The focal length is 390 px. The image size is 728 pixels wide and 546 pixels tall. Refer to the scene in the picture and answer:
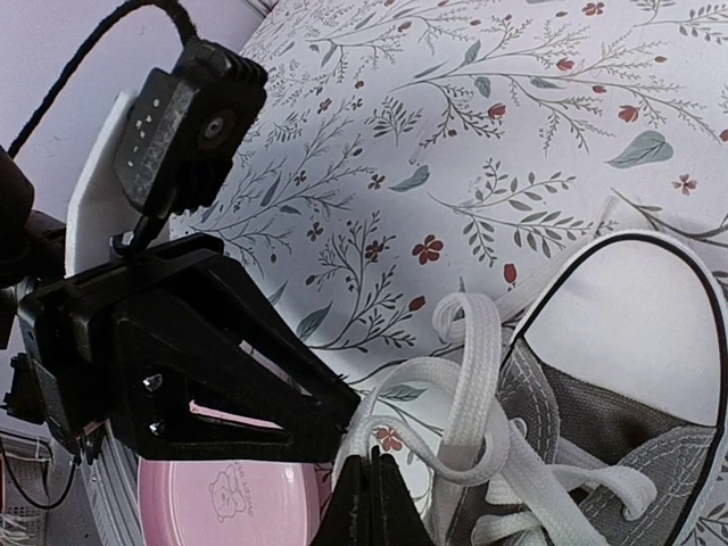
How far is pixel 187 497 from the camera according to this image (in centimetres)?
23.6

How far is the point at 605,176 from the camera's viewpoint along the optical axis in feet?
0.50

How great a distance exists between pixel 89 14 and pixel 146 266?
68.3cm

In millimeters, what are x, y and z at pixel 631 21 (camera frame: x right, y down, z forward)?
(163, -153, 164)

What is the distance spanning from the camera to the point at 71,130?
50.4 cm

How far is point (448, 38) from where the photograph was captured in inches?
10.17

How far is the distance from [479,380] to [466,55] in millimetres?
239

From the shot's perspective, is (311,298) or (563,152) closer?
(563,152)

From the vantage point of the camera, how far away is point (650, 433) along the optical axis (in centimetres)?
7.7

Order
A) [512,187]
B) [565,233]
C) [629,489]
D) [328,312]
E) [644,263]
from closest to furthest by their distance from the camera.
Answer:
[629,489] → [644,263] → [565,233] → [512,187] → [328,312]

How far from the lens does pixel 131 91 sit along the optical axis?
0.300ft

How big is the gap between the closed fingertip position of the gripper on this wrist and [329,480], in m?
0.11

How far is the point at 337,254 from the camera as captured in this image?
242mm

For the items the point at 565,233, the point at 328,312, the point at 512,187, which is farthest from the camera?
the point at 328,312

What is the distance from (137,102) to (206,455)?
118mm

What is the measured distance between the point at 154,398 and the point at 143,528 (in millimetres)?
215

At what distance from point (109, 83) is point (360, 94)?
53.3 centimetres

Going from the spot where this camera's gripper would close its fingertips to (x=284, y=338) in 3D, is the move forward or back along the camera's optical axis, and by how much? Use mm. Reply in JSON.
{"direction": "forward", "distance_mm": 34}

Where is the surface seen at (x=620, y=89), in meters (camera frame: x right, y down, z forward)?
(0.135, -0.096, 0.159)

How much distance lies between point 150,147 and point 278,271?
7.14 inches

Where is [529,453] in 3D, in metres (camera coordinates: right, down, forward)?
(0.041, 0.046, 0.084)

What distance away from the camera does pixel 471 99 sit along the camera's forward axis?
22.0 centimetres

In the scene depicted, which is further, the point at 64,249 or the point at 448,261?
the point at 448,261

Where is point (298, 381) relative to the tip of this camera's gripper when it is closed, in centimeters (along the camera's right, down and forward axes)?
(-2.4, -1.5, 3.3)

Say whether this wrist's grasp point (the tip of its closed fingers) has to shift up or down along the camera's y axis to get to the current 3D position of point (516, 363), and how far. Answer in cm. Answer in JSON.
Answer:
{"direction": "up", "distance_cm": 2.3}

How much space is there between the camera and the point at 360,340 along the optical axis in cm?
20.6
